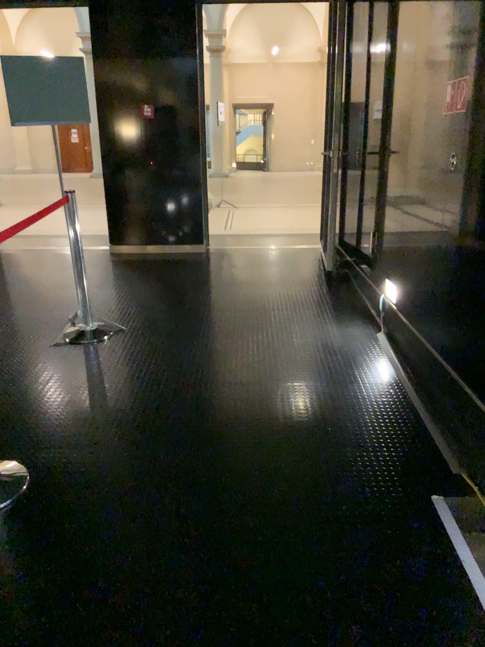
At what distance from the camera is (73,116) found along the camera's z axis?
11.3ft

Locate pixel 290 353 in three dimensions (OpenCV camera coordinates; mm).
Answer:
(321, 245, 3527)

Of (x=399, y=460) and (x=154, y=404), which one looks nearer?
(x=399, y=460)

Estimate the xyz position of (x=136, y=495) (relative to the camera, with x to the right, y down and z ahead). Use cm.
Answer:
(-44, 75, 225)

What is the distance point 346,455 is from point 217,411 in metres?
0.72

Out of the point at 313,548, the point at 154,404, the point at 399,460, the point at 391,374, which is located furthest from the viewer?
the point at 391,374

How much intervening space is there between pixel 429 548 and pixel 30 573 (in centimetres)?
141

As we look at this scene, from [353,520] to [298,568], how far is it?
34cm

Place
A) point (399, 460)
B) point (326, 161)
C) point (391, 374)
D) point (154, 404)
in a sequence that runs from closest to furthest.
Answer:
point (399, 460) → point (154, 404) → point (391, 374) → point (326, 161)

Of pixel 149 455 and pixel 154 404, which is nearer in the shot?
pixel 149 455

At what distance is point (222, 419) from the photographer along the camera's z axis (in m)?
2.77

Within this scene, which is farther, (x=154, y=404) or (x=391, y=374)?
(x=391, y=374)

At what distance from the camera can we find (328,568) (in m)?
1.88

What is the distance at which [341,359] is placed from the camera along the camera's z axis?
3.42 m

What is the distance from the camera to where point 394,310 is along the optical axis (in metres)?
3.54

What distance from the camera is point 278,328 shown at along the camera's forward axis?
13.0ft

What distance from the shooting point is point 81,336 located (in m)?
3.79

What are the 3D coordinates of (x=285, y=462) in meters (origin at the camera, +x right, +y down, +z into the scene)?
(0.20, 0.66, 2.45)

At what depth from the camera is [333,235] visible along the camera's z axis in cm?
485

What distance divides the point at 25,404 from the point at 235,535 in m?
1.54

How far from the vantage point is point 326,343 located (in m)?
3.66

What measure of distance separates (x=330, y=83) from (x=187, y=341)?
8.37 ft

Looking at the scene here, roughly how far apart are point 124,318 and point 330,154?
2.27 meters
